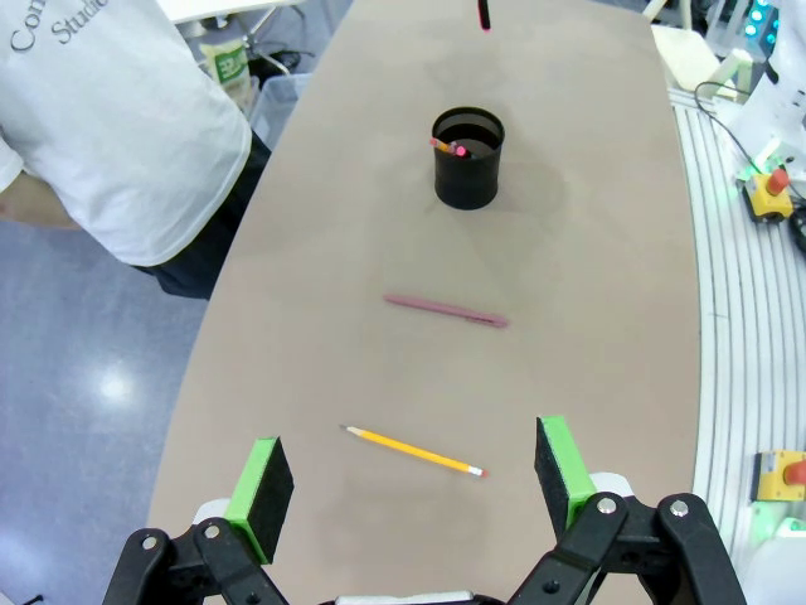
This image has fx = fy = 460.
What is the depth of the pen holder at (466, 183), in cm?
51.8
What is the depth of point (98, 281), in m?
1.727
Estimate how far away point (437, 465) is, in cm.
45.4
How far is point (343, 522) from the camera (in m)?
0.440
